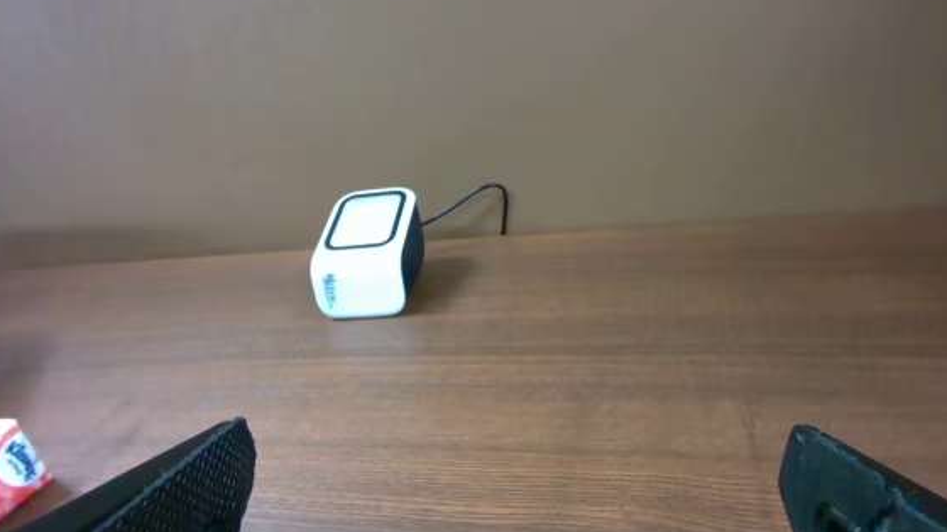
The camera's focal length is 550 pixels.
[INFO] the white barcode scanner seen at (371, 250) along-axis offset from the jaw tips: 38.4 cm
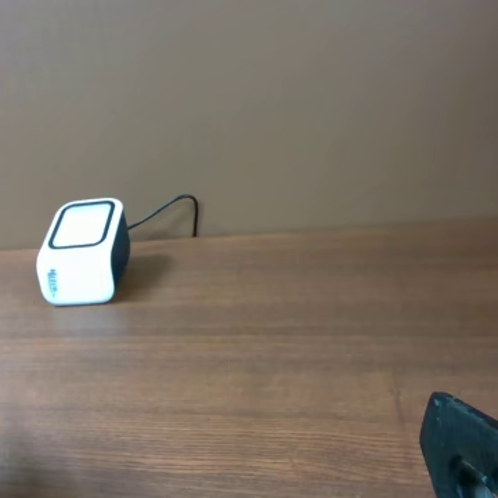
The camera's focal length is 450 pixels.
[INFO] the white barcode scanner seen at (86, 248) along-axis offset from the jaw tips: 38.7 cm
